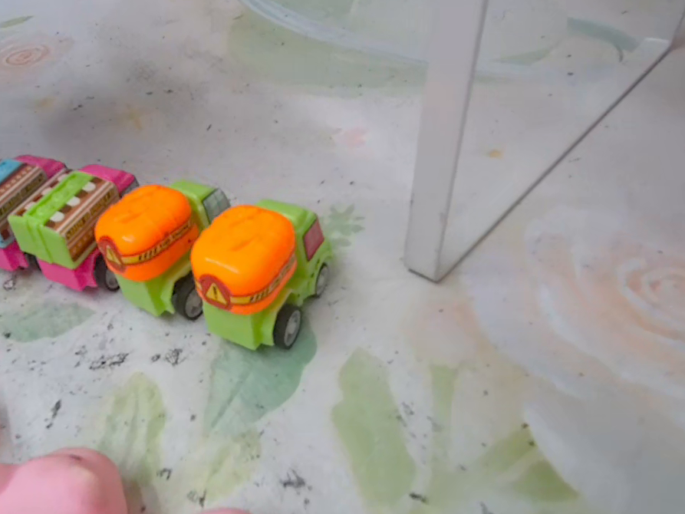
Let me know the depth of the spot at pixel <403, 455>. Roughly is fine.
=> Close to 14 cm.
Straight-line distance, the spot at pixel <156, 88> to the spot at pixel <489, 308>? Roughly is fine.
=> Straight line: 22 cm.
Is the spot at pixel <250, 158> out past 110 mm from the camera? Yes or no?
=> Yes
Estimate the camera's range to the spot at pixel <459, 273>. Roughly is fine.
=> Approximately 19 cm.
